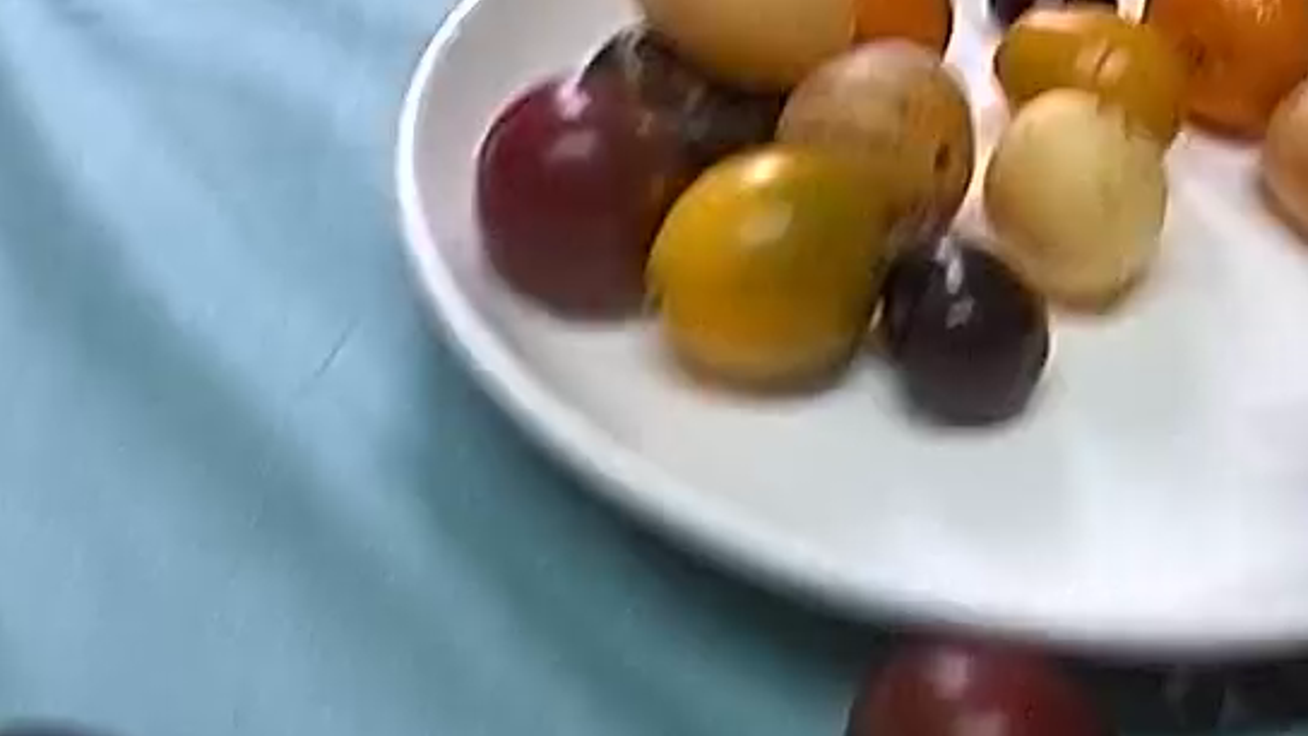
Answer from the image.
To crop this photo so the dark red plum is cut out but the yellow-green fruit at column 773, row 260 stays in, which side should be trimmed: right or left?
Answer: left
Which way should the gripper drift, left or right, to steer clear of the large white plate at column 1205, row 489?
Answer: left
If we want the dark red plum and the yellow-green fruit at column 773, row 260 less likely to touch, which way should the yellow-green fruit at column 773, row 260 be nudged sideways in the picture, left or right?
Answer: right
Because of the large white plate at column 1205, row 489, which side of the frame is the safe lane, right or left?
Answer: left
